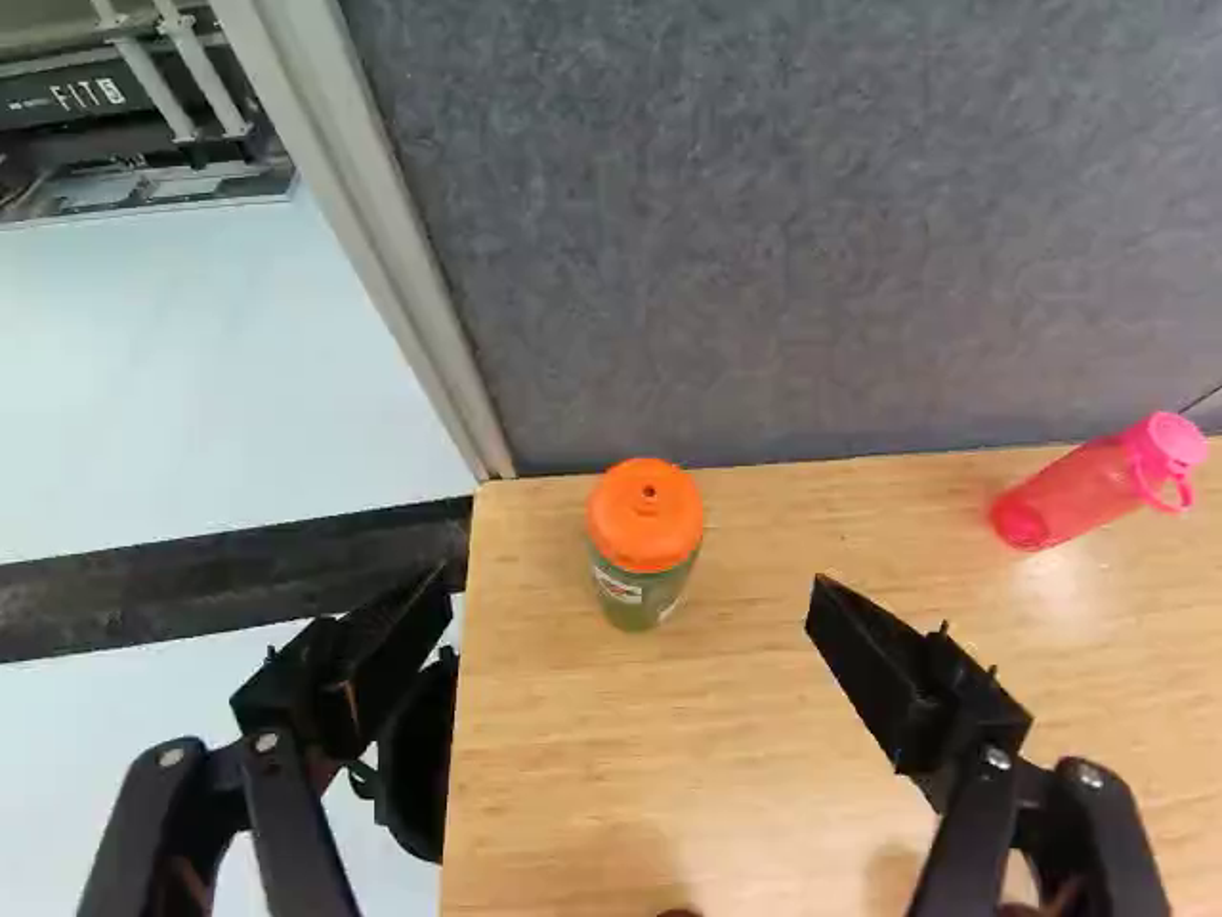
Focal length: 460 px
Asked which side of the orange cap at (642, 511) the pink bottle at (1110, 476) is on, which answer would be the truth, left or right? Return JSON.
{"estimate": "right"}
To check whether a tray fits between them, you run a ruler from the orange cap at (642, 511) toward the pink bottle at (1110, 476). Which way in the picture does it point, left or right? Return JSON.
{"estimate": "right"}
